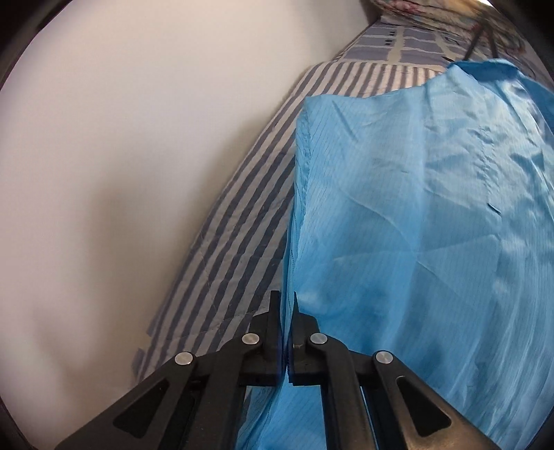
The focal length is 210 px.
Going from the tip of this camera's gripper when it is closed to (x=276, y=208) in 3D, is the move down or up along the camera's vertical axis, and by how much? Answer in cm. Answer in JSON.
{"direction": "up", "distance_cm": 6.7}

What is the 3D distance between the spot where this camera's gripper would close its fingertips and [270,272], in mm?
83

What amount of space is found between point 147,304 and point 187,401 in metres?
0.263

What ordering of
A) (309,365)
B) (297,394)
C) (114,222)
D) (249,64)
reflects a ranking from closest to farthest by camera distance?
(309,365) < (297,394) < (114,222) < (249,64)

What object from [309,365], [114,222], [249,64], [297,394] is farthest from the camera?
[249,64]

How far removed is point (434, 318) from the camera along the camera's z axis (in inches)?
5.02

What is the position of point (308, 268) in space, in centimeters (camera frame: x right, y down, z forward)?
(2.6, 2.8, 18.1)

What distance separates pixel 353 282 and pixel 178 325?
21.7cm

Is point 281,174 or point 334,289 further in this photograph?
point 281,174

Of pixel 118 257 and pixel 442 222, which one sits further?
pixel 118 257

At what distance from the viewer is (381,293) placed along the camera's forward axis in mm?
154

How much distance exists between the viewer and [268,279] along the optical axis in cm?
20.9

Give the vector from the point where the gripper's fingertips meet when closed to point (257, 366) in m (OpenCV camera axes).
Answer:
(-0.009, 0.012, -0.060)

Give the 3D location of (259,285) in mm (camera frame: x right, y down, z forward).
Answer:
(-19, 50, 211)

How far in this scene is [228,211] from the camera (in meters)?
0.262

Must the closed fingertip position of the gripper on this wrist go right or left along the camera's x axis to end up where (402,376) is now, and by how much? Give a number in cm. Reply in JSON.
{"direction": "right", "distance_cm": 4.3}

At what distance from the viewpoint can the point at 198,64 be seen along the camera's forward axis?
202 mm

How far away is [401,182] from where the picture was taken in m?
0.180

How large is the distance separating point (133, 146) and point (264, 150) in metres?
0.175

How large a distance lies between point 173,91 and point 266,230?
213 millimetres

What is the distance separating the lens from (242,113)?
29.7 centimetres

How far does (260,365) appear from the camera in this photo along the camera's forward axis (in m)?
0.069

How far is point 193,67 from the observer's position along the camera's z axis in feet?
0.653

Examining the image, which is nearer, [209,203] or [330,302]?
[330,302]

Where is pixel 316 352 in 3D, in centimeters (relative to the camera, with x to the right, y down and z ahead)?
(1.5, 4.5, 7.3)

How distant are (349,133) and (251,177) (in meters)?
0.135

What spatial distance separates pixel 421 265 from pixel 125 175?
0.314 meters
